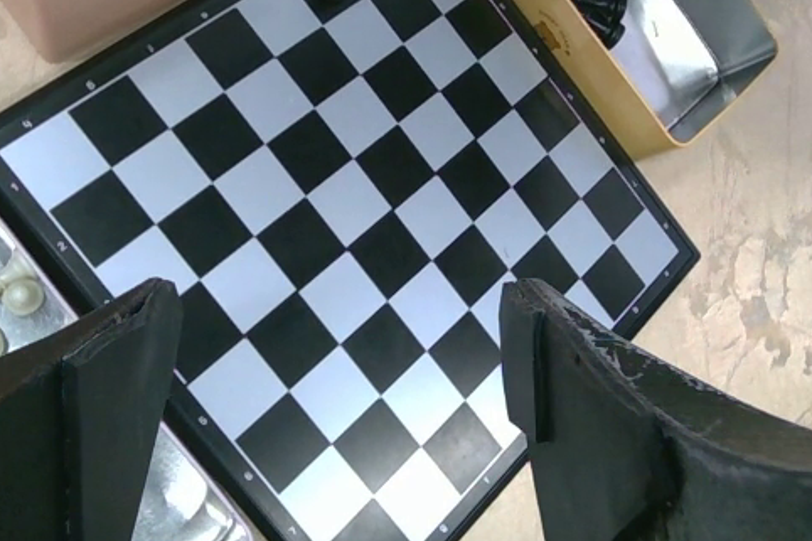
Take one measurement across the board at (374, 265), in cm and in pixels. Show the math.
True size ≈ 27.8 cm
Edge pixels: (181, 8), (521, 461)
Size in pixels = √((521 − 181)² + (461 − 8)²) = 566 px
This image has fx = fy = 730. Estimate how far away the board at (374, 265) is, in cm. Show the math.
Distance from the camera = focal length × true size ÷ size in pixels = 730 × 27.8 ÷ 566 = 35.9 cm
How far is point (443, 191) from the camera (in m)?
0.376
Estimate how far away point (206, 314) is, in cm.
32.2
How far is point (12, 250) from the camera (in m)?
0.300
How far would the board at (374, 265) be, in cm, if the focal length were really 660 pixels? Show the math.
Distance from the camera = focal length × true size ÷ size in pixels = 660 × 27.8 ÷ 566 = 32.4 cm
